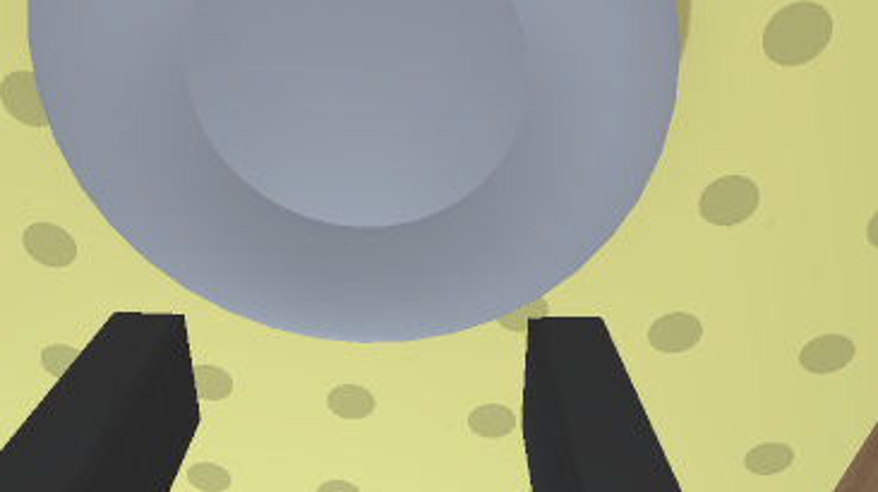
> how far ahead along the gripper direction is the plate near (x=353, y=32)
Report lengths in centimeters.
12.0 centimeters along the approach axis.
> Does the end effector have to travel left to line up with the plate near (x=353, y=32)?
yep
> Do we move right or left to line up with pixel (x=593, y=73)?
Pixel (x=593, y=73)? right.
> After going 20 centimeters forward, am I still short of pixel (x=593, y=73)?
nope
